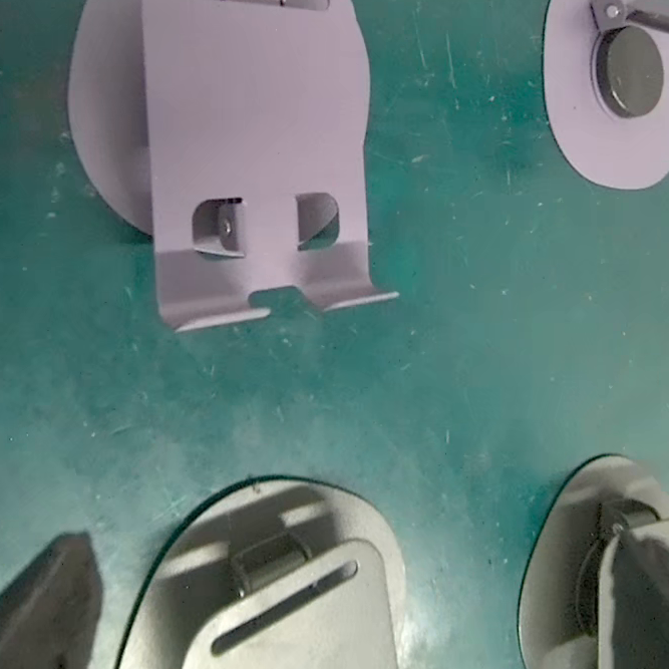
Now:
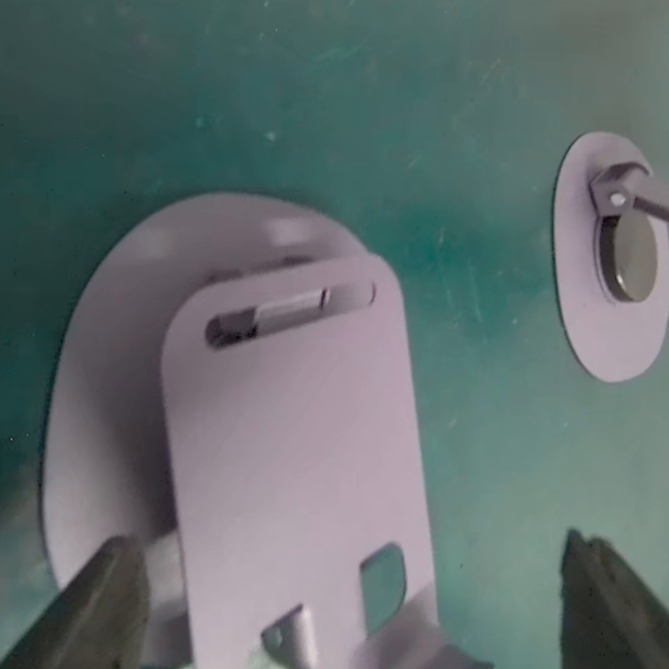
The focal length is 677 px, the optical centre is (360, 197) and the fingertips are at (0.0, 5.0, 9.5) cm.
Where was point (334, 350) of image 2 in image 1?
[287, 28]
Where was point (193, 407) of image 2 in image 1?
[163, 29]
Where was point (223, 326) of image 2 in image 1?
out of view
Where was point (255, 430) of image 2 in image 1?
[213, 67]
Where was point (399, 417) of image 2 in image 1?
[343, 103]
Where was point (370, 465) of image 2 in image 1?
[311, 127]
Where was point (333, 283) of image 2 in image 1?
out of view
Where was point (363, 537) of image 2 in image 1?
[302, 179]
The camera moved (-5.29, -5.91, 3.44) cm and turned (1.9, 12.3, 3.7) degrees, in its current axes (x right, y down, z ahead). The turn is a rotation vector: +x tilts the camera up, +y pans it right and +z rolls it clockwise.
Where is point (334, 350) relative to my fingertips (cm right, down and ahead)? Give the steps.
In image 1: (287, 28)
Lens distortion: small, but non-square pixels can throw off triangulation
Estimated depth ≈ 13.3 cm
Right of the camera ≈ -0.5 cm
Down from the camera ≈ 2.8 cm
Offset = (right, down, depth) − fingertips = (-0.5, 2.8, 13.3) − (0.0, 5.0, 9.5) = (-0.5, -2.2, 3.8) cm
Would closing now pinch that exact spot? no
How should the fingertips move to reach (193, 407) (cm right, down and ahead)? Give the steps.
In image 1: (163, 29)
Lens distortion: small, but non-square pixels can throw off triangulation
Estimated depth ≈ 11.0 cm
Right of the camera ≈ -2.7 cm
Down from the camera ≈ 3.2 cm
Offset = (right, down, depth) − fingertips = (-2.7, 3.2, 11.0) − (0.0, 5.0, 9.5) = (-2.7, -1.8, 1.5) cm
Would closing now pinch that exact spot? no
